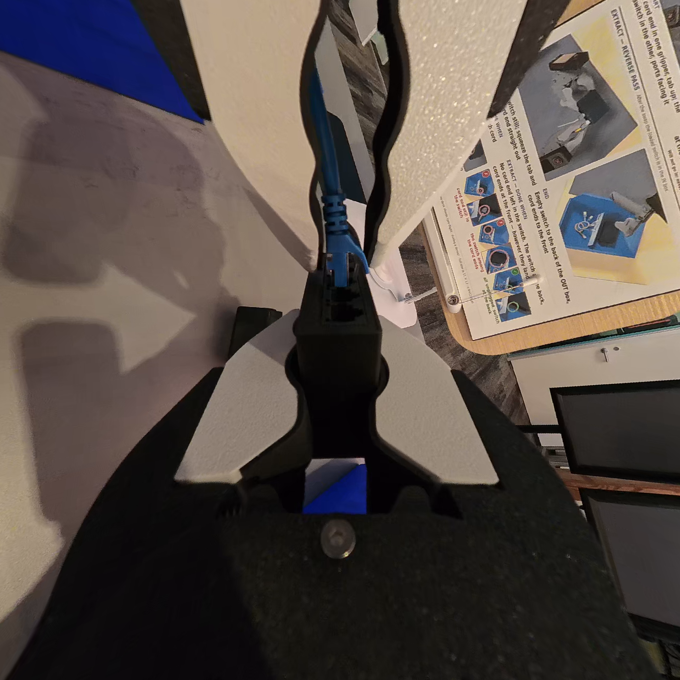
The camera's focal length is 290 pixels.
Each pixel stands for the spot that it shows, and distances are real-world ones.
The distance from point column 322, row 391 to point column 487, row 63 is 9 centimetres.
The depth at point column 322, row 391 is 9 centimetres.
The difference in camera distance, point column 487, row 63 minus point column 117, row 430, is -14 centimetres.
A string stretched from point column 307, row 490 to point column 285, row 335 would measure 25 centimetres.
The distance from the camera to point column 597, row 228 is 29 centimetres.
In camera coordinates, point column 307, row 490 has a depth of 30 centimetres.
